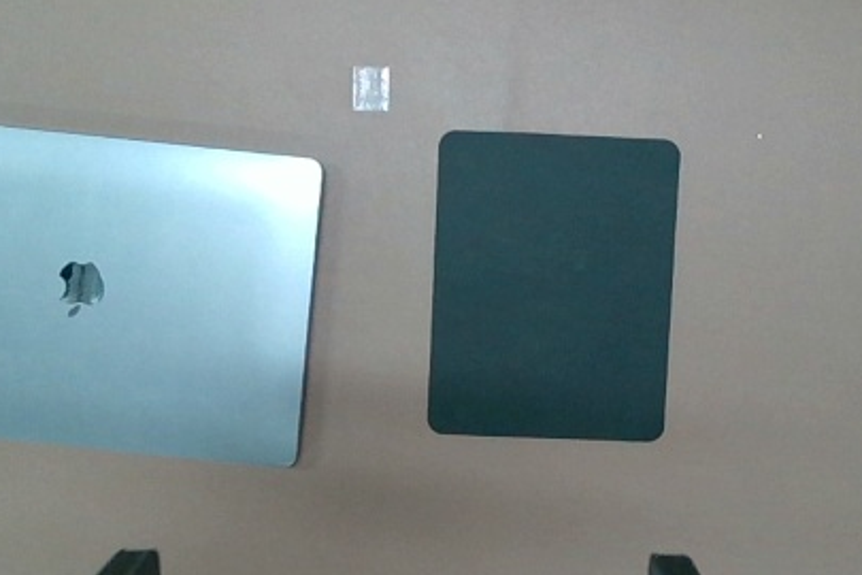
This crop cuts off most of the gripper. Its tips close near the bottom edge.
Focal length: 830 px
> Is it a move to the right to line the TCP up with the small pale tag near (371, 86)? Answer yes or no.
No.
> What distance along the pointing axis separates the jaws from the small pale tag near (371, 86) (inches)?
~16.0 inches.
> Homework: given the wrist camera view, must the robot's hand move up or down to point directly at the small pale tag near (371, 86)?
Up.
